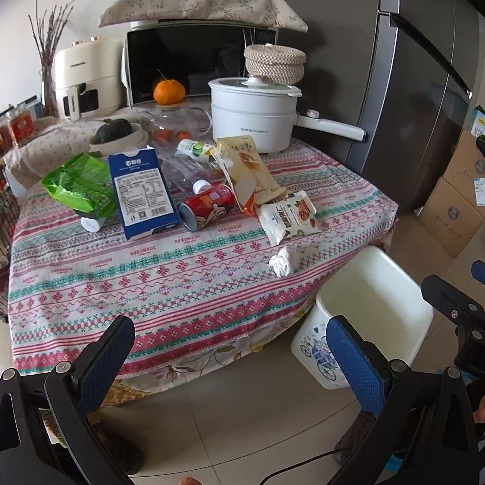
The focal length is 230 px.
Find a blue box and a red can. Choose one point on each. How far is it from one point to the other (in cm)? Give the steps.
Blue box: at (144, 201), depth ≈ 33.2 cm
Red can: at (208, 206), depth ≈ 33.7 cm
Difference across the image ≈ 10.2 cm
Depth difference = 33.7 - 33.2 = 0.5 cm
Straight-line distance = √(difference across the image² + depth difference²) = √(10.2² + 0.5²) = 10.2 cm
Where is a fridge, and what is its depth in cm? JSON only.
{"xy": [372, 90], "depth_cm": 42.6}
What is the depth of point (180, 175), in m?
0.389
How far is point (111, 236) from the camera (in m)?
0.340
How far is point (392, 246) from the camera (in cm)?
82.4
